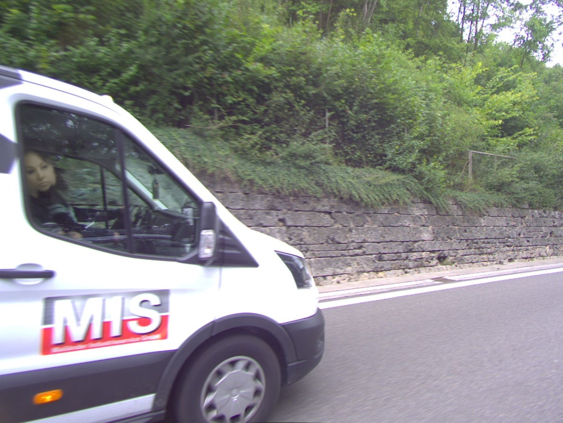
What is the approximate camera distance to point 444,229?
9558 millimetres

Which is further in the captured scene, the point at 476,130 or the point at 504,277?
the point at 476,130

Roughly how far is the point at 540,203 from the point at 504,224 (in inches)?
146

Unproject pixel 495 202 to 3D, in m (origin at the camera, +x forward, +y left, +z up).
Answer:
(11.29, -7.05, 0.28)

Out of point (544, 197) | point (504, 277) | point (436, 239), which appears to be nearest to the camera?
point (504, 277)

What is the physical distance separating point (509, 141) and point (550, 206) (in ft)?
11.0

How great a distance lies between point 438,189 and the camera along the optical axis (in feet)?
31.8

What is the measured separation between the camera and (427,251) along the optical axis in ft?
29.5

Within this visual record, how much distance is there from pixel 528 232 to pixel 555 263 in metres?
1.72

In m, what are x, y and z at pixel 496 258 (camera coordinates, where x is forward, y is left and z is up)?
(10.51, -6.59, -1.38)

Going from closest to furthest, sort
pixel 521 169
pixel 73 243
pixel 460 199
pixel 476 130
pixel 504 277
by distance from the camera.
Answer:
pixel 73 243 → pixel 504 277 → pixel 460 199 → pixel 476 130 → pixel 521 169

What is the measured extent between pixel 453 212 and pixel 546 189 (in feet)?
20.4

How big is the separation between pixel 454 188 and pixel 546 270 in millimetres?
3206

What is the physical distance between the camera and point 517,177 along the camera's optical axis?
488 inches

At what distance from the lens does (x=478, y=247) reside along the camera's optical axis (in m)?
10.2

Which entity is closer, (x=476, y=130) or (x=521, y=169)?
(x=476, y=130)

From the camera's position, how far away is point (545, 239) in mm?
12455

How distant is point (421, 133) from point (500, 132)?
686cm

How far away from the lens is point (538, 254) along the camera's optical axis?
39.0ft

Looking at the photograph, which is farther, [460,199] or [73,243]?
[460,199]

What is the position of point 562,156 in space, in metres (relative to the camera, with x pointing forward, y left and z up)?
(14.26, -11.70, 2.18)

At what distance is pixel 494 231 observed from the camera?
10.9m

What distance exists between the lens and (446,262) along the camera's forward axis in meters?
9.23
